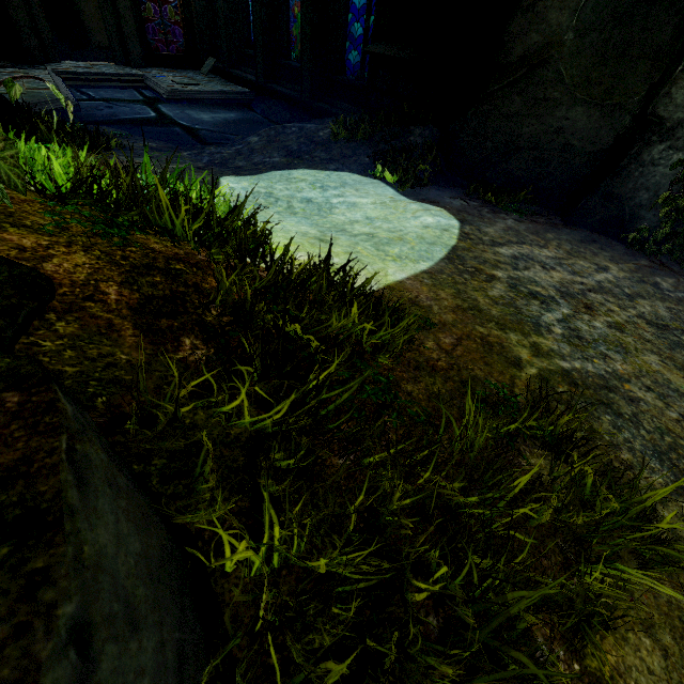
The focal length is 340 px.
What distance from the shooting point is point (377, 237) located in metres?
4.19

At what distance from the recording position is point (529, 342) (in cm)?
288

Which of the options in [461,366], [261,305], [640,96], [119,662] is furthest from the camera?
[640,96]

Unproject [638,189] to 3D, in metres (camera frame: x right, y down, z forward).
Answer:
(4.30, -2.21, 4.96)

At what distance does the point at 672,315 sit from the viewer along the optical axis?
4004mm

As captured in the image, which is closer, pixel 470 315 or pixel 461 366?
pixel 461 366

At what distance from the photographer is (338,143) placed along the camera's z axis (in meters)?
7.59

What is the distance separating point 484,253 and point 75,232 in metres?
4.23

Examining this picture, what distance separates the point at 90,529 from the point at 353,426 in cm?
101

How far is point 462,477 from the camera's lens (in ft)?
4.95

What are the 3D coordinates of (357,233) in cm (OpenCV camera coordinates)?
(20, -137, 432)

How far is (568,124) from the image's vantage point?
16.9ft

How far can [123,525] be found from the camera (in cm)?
72

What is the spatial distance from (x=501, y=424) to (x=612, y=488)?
0.57 meters

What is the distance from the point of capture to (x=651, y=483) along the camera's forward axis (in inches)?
64.7

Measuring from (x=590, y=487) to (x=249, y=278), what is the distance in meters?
2.05

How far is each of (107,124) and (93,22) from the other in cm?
1515

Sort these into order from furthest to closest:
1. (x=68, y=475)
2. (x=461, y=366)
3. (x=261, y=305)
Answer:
1. (x=461, y=366)
2. (x=261, y=305)
3. (x=68, y=475)

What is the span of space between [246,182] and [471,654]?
652 cm

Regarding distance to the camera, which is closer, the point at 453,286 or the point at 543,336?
the point at 543,336

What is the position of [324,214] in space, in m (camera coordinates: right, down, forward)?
(-0.27, -1.97, 5.29)

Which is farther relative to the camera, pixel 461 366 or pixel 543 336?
pixel 543 336

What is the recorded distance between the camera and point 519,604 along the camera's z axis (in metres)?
1.06
